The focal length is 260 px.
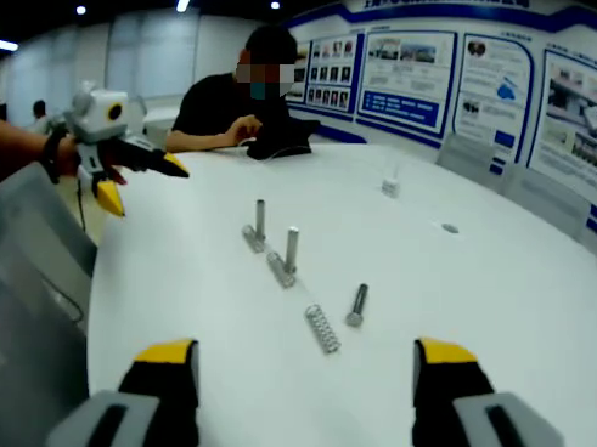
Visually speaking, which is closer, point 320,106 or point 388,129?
point 388,129

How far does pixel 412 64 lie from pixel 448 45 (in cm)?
45.3

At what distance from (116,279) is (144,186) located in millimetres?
319

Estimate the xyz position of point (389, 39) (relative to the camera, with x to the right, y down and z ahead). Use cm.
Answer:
(96.5, -199.1, 210.3)

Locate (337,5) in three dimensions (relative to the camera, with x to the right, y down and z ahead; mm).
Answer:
(506, -3026, 2552)

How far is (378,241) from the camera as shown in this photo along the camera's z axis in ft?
1.277

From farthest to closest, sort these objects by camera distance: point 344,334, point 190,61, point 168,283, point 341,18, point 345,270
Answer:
point 190,61 > point 341,18 > point 345,270 > point 168,283 > point 344,334

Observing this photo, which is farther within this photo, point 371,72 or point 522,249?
point 371,72

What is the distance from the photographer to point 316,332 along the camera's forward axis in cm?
22.8

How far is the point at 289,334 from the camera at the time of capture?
224 millimetres

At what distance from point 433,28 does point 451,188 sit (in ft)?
6.947

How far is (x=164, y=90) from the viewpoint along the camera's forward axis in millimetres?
3487

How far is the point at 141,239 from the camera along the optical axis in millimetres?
326

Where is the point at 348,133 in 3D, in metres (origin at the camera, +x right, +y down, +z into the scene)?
(0.626, -1.148, 3.055)

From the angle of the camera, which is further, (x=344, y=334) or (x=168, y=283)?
(x=168, y=283)

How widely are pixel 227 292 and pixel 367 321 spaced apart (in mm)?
152

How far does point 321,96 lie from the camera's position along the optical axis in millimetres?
3314

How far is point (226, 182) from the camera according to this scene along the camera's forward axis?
1.799ft

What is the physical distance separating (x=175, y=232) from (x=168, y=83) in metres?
4.412

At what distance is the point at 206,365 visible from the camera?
0.598 ft

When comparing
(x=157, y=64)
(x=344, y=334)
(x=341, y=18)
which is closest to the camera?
(x=344, y=334)

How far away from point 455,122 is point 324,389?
236.0 cm

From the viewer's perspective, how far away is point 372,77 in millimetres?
2472
